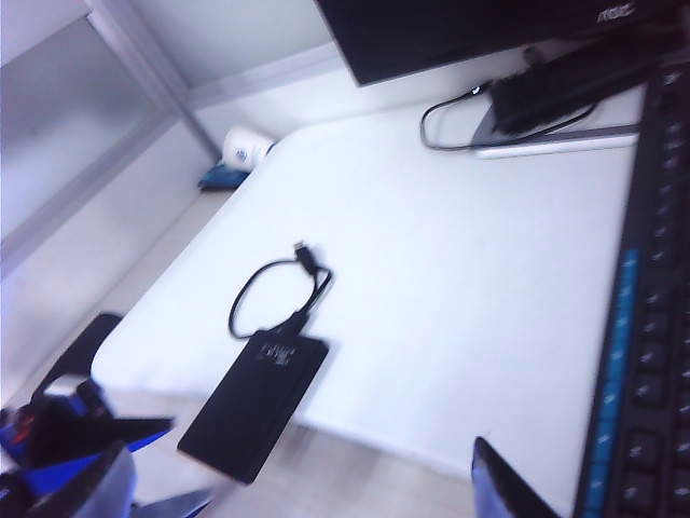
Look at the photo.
Query: i need the depth for the white raised board at (453,281)
(in millimeters) Number only.
Result: 389
Query: i need the depth for pixel (59,229)
(in millimeters) Number only.
Result: 745
Query: i need the depth for pixel (30,25)
(in millimeters) Number only.
Result: 705
Query: i need the depth for pixel (156,113)
(in millimeters) Number only.
Result: 885
Query: i need the depth for pixel (367,231)
(in millimeters) Number only.
Result: 493
